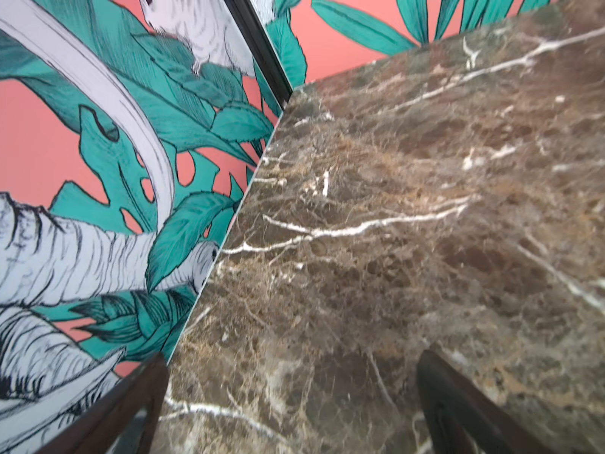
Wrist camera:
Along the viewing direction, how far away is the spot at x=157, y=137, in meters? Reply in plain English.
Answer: In camera coordinates, the spot at x=157, y=137 has a depth of 0.324 meters.
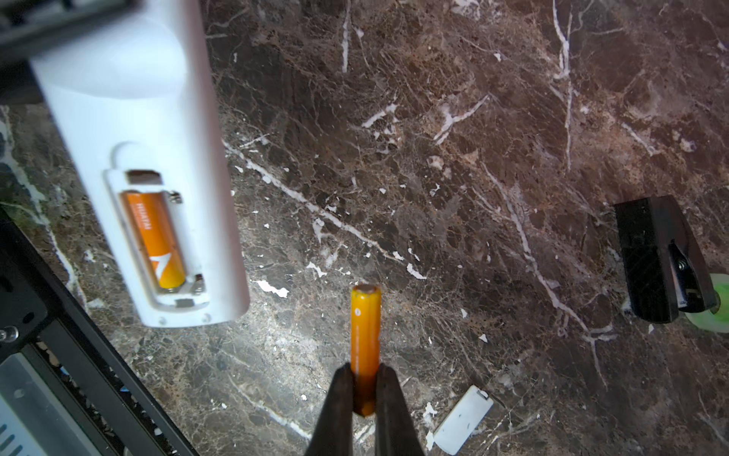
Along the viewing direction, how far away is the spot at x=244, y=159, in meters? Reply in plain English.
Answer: In camera coordinates, the spot at x=244, y=159 has a depth of 0.247 meters.
